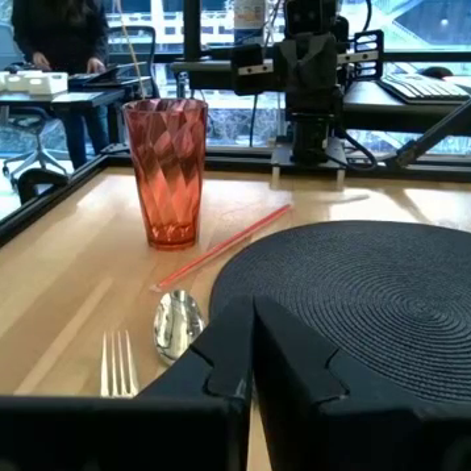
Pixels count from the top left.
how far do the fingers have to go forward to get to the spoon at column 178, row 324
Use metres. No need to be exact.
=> 0.22 m
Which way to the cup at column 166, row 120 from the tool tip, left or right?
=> Left
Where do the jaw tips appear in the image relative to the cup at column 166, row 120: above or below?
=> Below
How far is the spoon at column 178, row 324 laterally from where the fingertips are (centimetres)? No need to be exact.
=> Left: 3 cm
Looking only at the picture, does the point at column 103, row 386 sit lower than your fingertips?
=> Yes
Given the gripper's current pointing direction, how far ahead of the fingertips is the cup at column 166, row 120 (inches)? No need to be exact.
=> 14 in
